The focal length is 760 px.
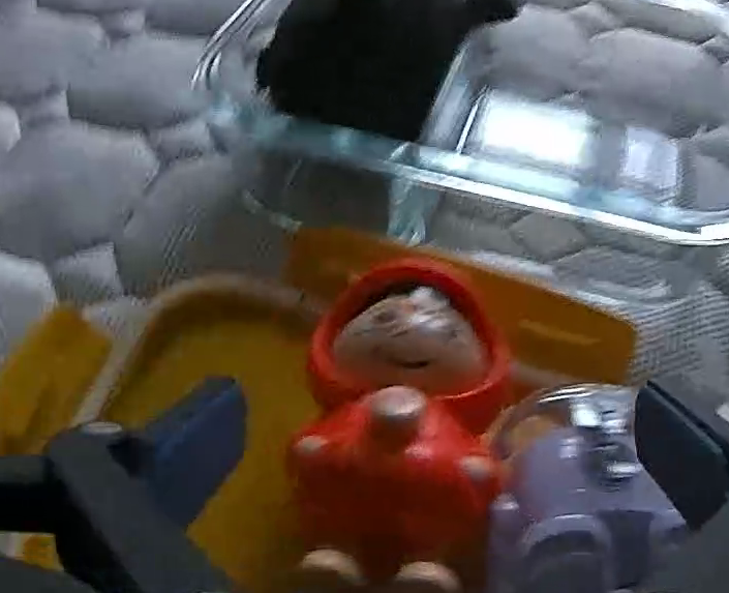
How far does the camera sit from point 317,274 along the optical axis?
0.791 feet

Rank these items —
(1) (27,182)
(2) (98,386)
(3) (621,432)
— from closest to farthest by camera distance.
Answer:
1. (3) (621,432)
2. (2) (98,386)
3. (1) (27,182)

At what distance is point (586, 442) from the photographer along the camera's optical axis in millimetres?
178

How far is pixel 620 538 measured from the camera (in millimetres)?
159

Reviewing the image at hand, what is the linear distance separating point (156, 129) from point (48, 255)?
0.071 metres

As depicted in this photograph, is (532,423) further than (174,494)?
Yes

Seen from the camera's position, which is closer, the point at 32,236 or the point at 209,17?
the point at 32,236

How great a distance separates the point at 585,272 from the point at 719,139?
0.104 metres

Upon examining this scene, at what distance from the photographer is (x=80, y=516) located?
0.077m

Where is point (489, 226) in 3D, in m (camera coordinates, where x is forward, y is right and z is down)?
(0.267, 0.044, -0.024)

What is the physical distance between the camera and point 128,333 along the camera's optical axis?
0.749 feet

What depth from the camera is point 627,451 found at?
176 mm

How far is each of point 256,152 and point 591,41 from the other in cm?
16.4

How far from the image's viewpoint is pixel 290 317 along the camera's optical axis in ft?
0.779

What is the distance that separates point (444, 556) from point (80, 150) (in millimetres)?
214

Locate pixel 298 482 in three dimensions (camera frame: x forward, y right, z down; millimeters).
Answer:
(165, -15, 41)

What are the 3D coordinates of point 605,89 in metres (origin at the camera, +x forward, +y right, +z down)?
(0.312, 0.103, -0.088)

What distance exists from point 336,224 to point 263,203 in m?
0.028

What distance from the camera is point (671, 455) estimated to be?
0.365 feet

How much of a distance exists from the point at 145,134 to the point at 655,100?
0.704 ft

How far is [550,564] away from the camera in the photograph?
157 mm

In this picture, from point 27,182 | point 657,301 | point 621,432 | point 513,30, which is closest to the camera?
point 621,432

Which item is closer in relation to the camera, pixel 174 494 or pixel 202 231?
pixel 174 494
